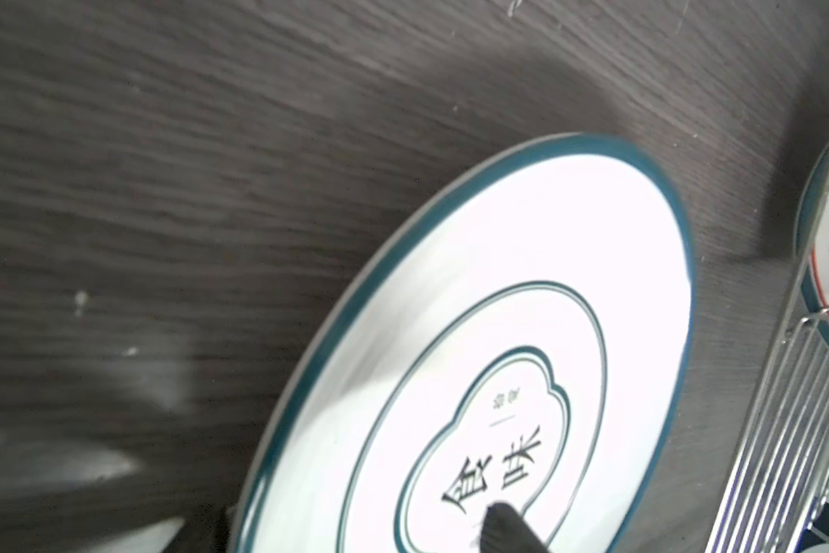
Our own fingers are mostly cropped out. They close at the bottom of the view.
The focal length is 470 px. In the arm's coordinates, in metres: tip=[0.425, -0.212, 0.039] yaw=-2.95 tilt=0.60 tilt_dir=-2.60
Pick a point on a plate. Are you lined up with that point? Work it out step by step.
Plate: at (490, 373)
Going straight down, the gripper lands at: (319, 502)
Offset right in the image ≈ 0.058 m
Offset up in the image ≈ 0.011 m
Image right, in the arm's axes = (cos(yaw), sin(yaw)) = (cos(-2.95), sin(-2.95)) = (-0.982, -0.190)
Image up, in the arm's axes = (-sin(yaw), cos(yaw)) = (0.190, -0.982)
Move = offset right · image right + offset up · image up = 0.058 · (-0.982, -0.190) + 0.011 · (0.190, -0.982) = (-0.055, -0.022) m
New position = tip + move = (0.425, -0.212) + (-0.055, -0.022) = (0.370, -0.234) m
Distance to move = √((-0.055)² + (-0.022)²) = 0.059 m
Lined up (within 0.02 m)? 0.059 ≥ 0.02, so no
